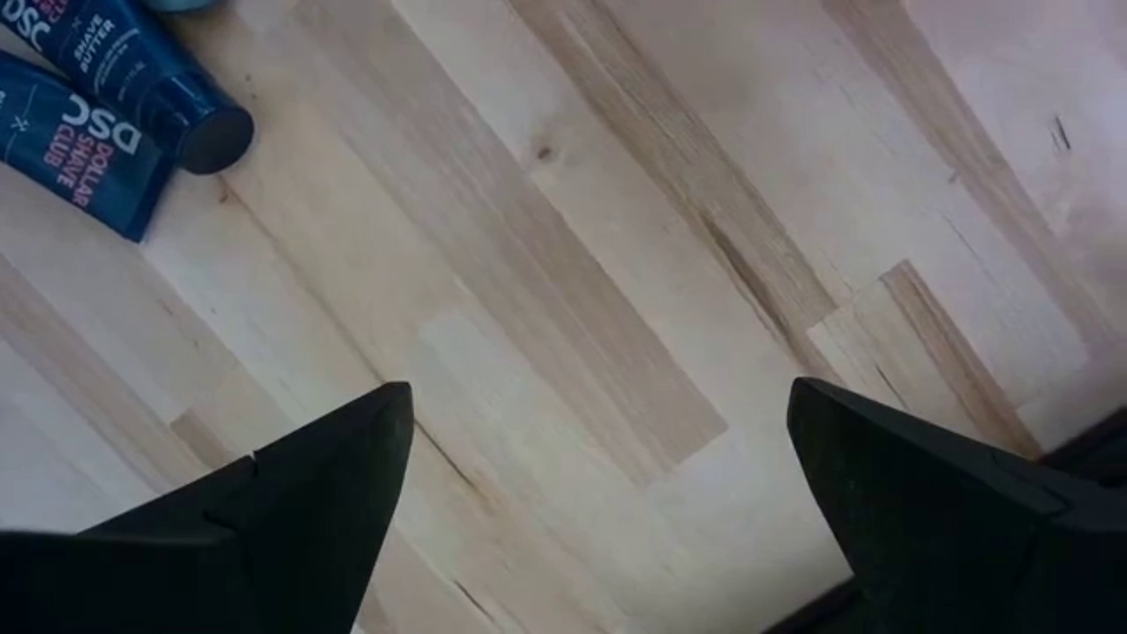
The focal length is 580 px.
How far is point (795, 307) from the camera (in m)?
0.209
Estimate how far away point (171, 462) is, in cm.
23.3
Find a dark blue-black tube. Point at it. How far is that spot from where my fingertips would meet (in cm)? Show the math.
Where the fingertips would meet: pixel (616, 416), depth ≈ 10.9 cm
Dark blue-black tube: pixel (73, 147), depth ≈ 19.7 cm
Ahead = object depth − fingertip depth = 19.7 − 10.9 = 8.8 cm
Right of the fingertips ≈ -18.0 cm
Down from the fingertips ≈ -7.8 cm
Distance = √(ahead² + right² + down²) = √(8.8² + (-18.0)² + (-7.8)²) = 21.5 cm
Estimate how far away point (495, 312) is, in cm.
21.5
